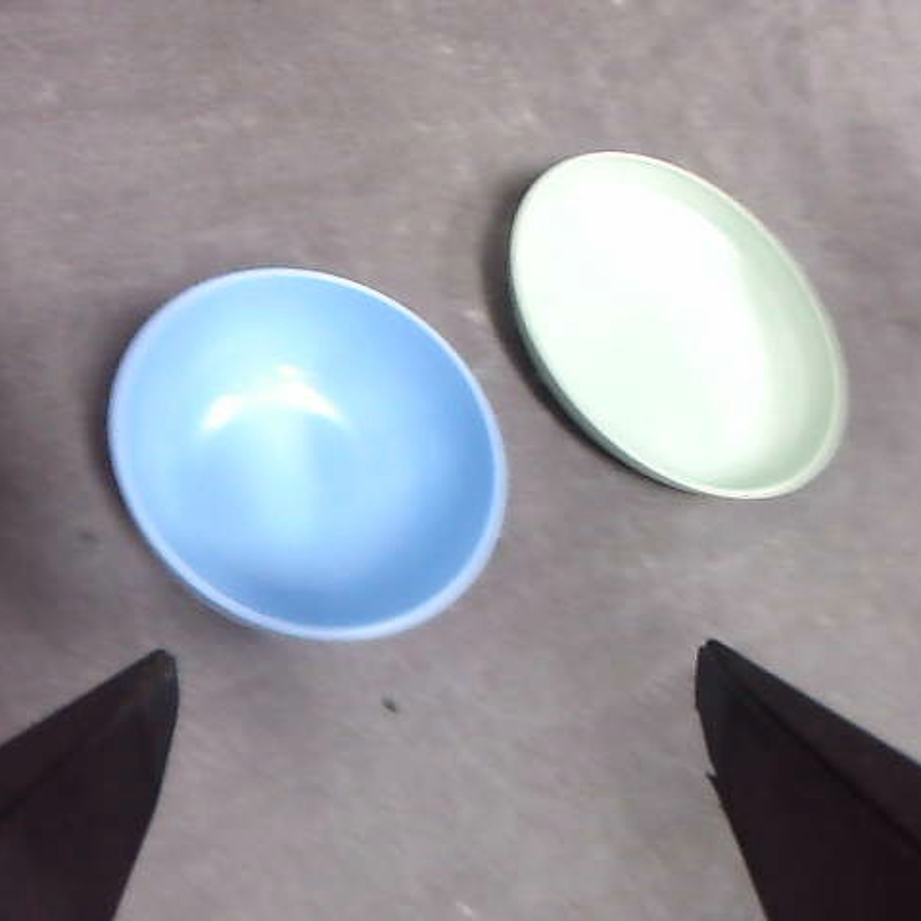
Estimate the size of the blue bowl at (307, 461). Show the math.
True size ≈ 14.1 cm
Opposite edges: (112, 453), (503, 453)
Size in pixels = 503 − 112 = 391 px
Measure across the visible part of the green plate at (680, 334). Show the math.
True size ≈ 20.3 cm
Opposite edges: (533, 186), (818, 471)
Size in pixels = √((818 − 533)² + (471 − 186)²) = 403 px
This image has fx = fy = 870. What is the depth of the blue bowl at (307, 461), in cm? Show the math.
Depth = focal length × true size ÷ size in pixels = 870 × 14.1 ÷ 391 = 31.4 cm
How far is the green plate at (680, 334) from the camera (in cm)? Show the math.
Depth = focal length × true size ÷ size in pixels = 870 × 20.3 ÷ 403 = 43.8 cm
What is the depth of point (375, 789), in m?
0.313
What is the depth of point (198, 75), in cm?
41.1
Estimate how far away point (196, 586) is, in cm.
26.0
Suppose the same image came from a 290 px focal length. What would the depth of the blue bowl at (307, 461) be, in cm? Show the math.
Depth = focal length × true size ÷ size in pixels = 290 × 14.1 ÷ 391 = 10.5 cm
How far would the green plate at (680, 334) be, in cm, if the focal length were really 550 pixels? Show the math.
Depth = focal length × true size ÷ size in pixels = 550 × 20.3 ÷ 403 = 27.7 cm
